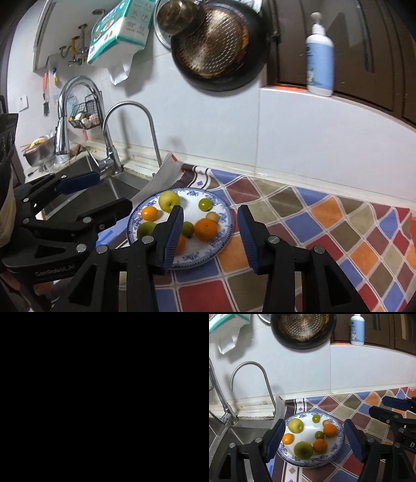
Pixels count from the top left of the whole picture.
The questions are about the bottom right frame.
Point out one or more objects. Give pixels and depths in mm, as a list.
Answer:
- blue-and-white plate [338,448]: 237 mm
- dark pan [302,321]: 239 mm
- yellow-green apple [296,426]: 288 mm
- pump bottle [357,326]: 286 mm
- green apple [303,449]: 215 mm

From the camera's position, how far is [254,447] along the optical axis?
0.068m

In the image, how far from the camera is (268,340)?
29.8cm

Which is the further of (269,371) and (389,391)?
(389,391)

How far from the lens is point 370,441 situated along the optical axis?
0.072 metres

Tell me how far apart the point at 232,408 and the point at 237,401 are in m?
0.066

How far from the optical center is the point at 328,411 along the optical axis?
39.0 centimetres

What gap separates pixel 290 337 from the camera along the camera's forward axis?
10.57 inches

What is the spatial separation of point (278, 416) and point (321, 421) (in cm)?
15.2

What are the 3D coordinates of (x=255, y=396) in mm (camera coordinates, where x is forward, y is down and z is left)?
(421, -6, 273)

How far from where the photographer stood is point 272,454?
76mm

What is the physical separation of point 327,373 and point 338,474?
0.346 metres

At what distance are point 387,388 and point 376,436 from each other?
0.304 m

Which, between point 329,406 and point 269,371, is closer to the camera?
point 269,371

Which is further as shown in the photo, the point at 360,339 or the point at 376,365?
the point at 376,365

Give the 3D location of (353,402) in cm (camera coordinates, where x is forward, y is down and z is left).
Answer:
(40.9, 1.9, -18.0)

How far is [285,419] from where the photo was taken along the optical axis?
1.196 feet

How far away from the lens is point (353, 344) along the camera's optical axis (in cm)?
34.5
